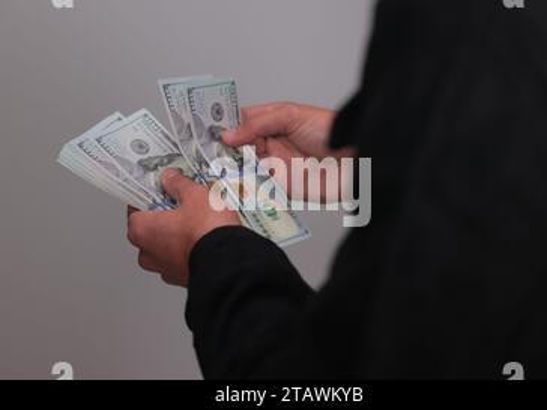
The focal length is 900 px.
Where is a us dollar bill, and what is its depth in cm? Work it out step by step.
Position in the image: (212, 147)
Edge pixels: (194, 83), (287, 244)
Size in pixels = sqrt((287 - 194)**2 + (244 - 83)**2) = 186 px
True size ~ 14.8 cm
Distance = focal length * true size / size in pixels = 900 * 14.8 / 186 = 71.6 cm
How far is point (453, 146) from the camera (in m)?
0.389
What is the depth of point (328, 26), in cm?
76.1
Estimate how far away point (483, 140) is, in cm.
38.9
